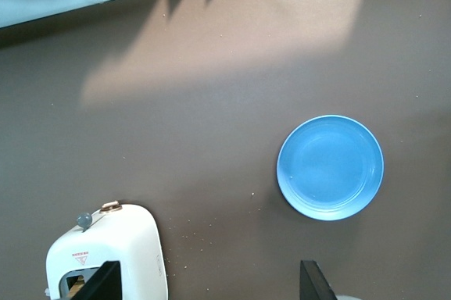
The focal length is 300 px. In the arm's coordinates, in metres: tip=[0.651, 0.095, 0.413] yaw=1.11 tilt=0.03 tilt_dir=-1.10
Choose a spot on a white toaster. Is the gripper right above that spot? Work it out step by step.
White toaster: at (131, 259)
Where the gripper would land: (229, 160)
Offset right in the image: about -0.144 m
Offset up in the image: about -0.124 m
Image right, in the arm's axes = (cos(yaw), sin(yaw)) = (cos(1.11), sin(1.11)) = (0.445, 0.896)
Image up, in the arm's axes = (-sin(yaw), cos(yaw)) = (-0.896, 0.445)
Move = offset right * image right + offset up * image up = -0.144 * (0.445, 0.896) + (-0.124) * (-0.896, 0.445) = (0.047, -0.184) m
Target = tip + move = (0.651, 0.095) + (0.047, -0.184) = (0.698, -0.089) m
Distance to move = sqrt(0.047^2 + (-0.184)^2) = 0.190 m
Lined up (within 0.02 m)? 0.190 >= 0.02, so no
